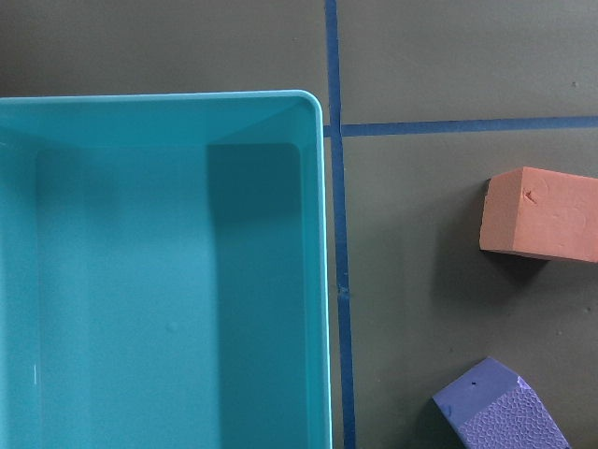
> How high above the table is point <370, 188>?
about 0.0 inches
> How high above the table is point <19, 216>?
about 0.6 inches
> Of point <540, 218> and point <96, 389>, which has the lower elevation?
point <96, 389>
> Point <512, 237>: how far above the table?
about 2.2 inches
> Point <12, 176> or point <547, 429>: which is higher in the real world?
point <547, 429>
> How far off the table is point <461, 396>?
about 0.9 inches
